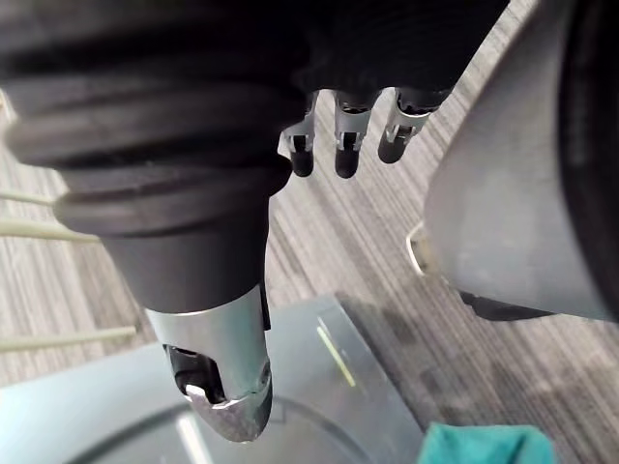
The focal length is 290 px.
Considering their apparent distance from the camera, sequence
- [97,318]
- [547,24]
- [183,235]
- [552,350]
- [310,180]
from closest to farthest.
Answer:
[183,235] < [547,24] < [552,350] < [310,180] < [97,318]

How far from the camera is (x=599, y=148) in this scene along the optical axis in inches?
3.27

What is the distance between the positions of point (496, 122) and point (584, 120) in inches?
1.12

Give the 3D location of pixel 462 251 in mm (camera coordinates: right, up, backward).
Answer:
(82, -6, -152)

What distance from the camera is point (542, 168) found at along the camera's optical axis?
0.097 m

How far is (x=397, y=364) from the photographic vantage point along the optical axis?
1.665 ft

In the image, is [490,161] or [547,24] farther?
[490,161]

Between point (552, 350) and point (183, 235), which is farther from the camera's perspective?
point (552, 350)

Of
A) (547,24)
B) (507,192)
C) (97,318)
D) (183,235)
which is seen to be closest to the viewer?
(183,235)

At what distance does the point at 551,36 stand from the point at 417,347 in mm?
492

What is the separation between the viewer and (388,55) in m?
0.070

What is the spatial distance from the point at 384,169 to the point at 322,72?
502 mm

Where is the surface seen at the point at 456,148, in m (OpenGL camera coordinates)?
(0.070, 0.042, -0.136)

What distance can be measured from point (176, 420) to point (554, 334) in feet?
1.632

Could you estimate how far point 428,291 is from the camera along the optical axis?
492 millimetres

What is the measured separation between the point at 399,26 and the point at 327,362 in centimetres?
39.7

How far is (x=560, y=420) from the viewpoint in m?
0.410

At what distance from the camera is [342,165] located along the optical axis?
0.602ft

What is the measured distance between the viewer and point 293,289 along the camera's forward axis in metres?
0.605

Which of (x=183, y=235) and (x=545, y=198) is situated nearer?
(x=183, y=235)

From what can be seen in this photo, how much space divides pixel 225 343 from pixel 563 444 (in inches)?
22.73

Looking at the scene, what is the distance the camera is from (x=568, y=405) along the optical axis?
1.334 feet

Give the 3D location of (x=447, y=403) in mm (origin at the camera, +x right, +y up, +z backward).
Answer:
(231, -262, -471)
